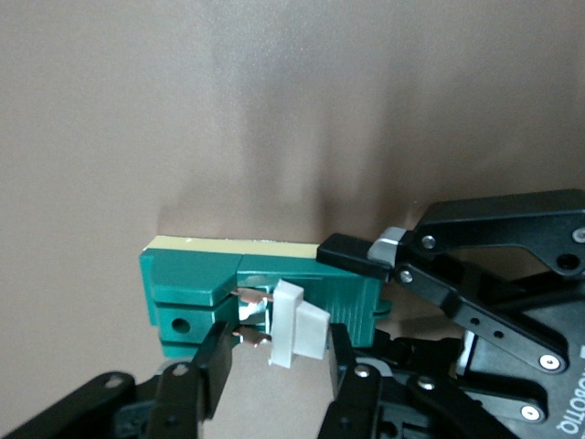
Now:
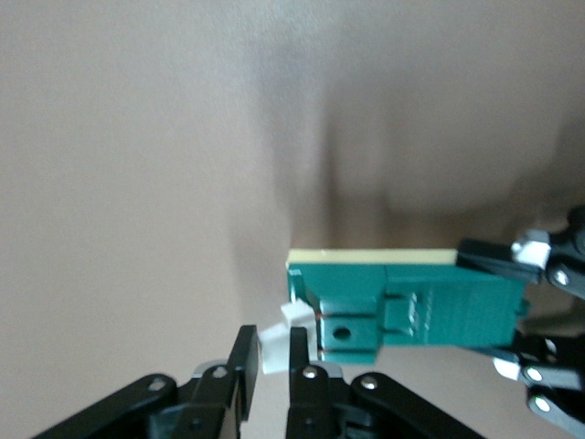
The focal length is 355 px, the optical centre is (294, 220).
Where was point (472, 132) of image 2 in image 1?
[338, 119]
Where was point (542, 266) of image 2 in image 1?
[392, 264]
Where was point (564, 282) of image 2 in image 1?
[408, 280]
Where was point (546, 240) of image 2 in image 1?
[397, 239]
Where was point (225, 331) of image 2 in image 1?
[95, 320]
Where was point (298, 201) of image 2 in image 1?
[162, 183]
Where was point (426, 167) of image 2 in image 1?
[293, 154]
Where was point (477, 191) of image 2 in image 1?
[347, 183]
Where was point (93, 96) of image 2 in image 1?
out of view
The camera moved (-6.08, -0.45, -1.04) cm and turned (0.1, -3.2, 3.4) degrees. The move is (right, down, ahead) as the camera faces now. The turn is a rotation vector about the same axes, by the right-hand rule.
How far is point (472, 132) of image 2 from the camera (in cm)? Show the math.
Same point in image 1: (338, 119)
Lens distortion: small
Without the rotation = (338, 119) rotated by (-0.1, 3.2, -3.4) degrees = (352, 116)
Parallax in x = 352 - 472 = -120 px
Pixels from centre = 352 - 294 = 58 px
Depth = (focal length * move right - pixels from centre * move ahead) / parallax = (355 * (-6.08) - 58 * (-1.04)) / (-120) = (-2158.4 - (-60.32)) / (-120) = -2098.08 / (-120) = 17.5 cm
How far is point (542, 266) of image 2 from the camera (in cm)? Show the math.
Same point in image 1: (392, 264)
Lens distortion: small
Without the rotation = (392, 264) rotated by (-0.1, 3.2, -3.4) degrees = (416, 259)
Parallax in x = 416 - 542 = -126 px
Pixels from centre = 416 - 294 = 122 px
Depth = (focal length * move right - pixels from centre * move ahead) / parallax = (355 * (-6.08) - 122 * (-1.04)) / (-126) = (-2158.4 - (-126.88)) / (-126) = -2031.52 / (-126) = 16.1 cm
